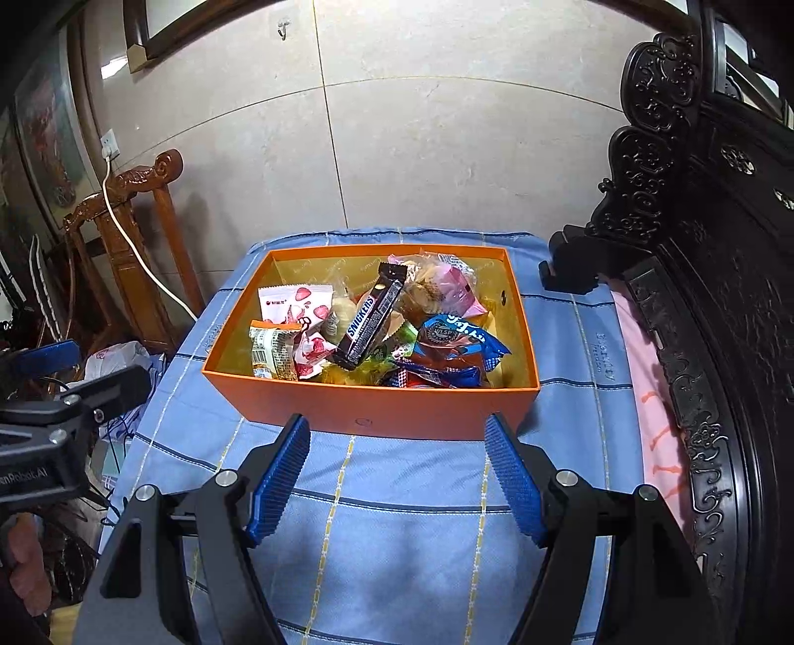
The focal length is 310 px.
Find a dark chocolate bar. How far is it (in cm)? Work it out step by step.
Position in the image: (376, 307)
Edges: (343, 367), (397, 264)
Span in the image = sqrt((397 - 343)**2 + (367 - 264)**2) = 116 px
Physical span ~ 11.2 cm
Depth = focal length * physical span / span in the image = 310 * 11.2 / 116 = 29.9 cm
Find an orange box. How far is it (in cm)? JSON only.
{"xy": [367, 411], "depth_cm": 28.3}
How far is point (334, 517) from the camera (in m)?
0.280
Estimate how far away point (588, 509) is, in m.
0.059
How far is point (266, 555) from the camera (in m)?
0.246
